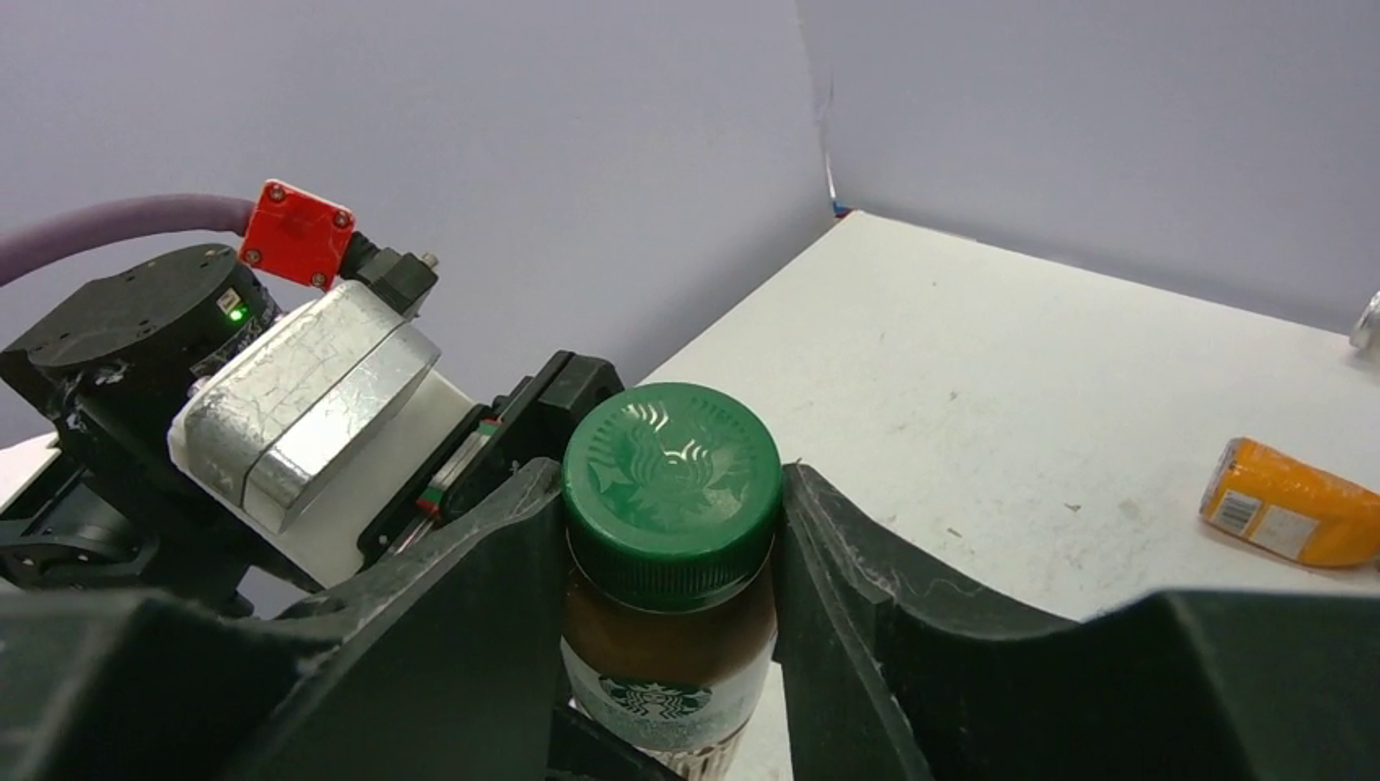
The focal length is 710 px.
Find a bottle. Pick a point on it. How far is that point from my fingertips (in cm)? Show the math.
Where the fingertips would meet: at (670, 476), depth ~ 14.9 cm
Bottle: at (672, 459), depth ~ 12.4 cm
Forward = object depth - fingertip depth = 12.4 - 14.9 = -2.5 cm
Right of the fingertips ~ 0.1 cm
Down from the fingertips ~ -0.6 cm
Total distance = sqrt(forward**2 + right**2 + down**2) = sqrt((-2.5)**2 + 0.1**2 + (-0.6)**2) = 2.6 cm
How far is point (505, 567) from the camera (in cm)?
9.3
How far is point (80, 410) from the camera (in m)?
0.18
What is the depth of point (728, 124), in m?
0.82
